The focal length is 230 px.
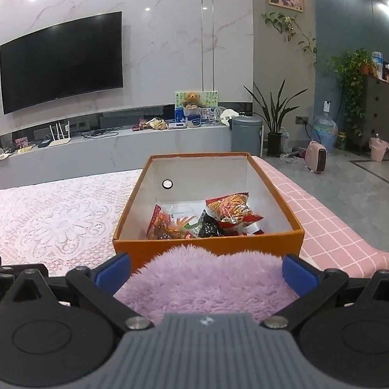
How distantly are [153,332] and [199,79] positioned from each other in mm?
2156

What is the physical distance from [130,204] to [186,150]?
1.664 meters

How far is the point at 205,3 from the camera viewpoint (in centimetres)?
159.8

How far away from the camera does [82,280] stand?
78 mm

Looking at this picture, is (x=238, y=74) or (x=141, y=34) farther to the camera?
(x=238, y=74)

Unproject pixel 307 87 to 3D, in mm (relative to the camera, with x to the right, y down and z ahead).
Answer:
(1173, -1139, 2096)

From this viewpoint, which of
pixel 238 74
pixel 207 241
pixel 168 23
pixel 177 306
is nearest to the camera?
pixel 177 306

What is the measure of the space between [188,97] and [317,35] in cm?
160.3

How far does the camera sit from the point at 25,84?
1.502 meters

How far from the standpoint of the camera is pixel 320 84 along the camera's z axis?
82.13 inches

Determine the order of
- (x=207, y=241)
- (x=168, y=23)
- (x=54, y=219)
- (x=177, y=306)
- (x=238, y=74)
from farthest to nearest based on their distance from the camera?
(x=238, y=74), (x=168, y=23), (x=54, y=219), (x=207, y=241), (x=177, y=306)

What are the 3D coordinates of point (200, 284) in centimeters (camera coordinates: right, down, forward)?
(0.3, 5.2, 13.0)

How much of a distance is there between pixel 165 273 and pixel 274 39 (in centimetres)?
244.3

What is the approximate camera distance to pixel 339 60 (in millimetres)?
1956

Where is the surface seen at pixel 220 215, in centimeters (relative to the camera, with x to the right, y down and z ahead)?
(4.4, 3.7, 39.9)

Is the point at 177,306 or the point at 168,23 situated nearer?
the point at 177,306

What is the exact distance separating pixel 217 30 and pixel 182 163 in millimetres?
1883

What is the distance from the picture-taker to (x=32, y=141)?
1.839 metres

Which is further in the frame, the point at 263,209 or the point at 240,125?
the point at 240,125

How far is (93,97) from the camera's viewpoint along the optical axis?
71.22 inches

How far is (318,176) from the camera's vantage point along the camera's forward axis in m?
1.702

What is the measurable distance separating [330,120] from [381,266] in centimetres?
224.5

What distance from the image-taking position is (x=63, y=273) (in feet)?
1.121
